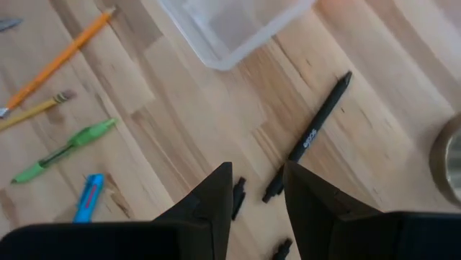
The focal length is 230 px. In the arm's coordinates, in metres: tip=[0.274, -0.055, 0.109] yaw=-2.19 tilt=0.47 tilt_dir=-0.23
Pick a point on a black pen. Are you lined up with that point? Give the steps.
Black pen: pixel (274, 188)
Spot straight below the gripper: (268, 158)
Offset right in the image ≈ 0.005 m
Offset up in the image ≈ -0.028 m
Image right, in the arm's axes = (cos(yaw), sin(yaw)) = (cos(-2.19), sin(-2.19)) = (-0.580, -0.814)
Image up, in the arm's axes = (-sin(yaw), cos(yaw)) = (0.814, -0.580)
Move = offset right × image right + offset up × image up = 0.005 × (-0.580, -0.814) + (-0.028) × (0.814, -0.580) = (-0.026, 0.012) m
Target = tip + move = (0.274, -0.055) + (-0.026, 0.012) = (0.248, -0.043) m
Distance to move = √((-0.026)² + 0.012²) = 0.029 m
Lined up (within 0.02 m)? 0.029 ≥ 0.02, so no
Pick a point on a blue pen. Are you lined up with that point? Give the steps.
Blue pen: pixel (95, 181)
Spot straight below the gripper: (268, 158)
Offset right in the image ≈ -0.178 m
Offset up in the image ≈ -0.025 m
Image right, in the arm's axes = (cos(yaw), sin(yaw)) = (cos(-2.19), sin(-2.19)) = (-0.580, -0.814)
Image up, in the arm's axes = (-sin(yaw), cos(yaw)) = (0.814, -0.580)
Move = offset right × image right + offset up × image up = -0.178 × (-0.580, -0.814) + (-0.025) × (0.814, -0.580) = (0.083, 0.159) m
Target = tip + move = (0.274, -0.055) + (0.083, 0.159) = (0.357, 0.104) m
Distance to move = √(0.083² + 0.159²) = 0.179 m
Lined up (within 0.02 m)? 0.179 ≥ 0.02, so no
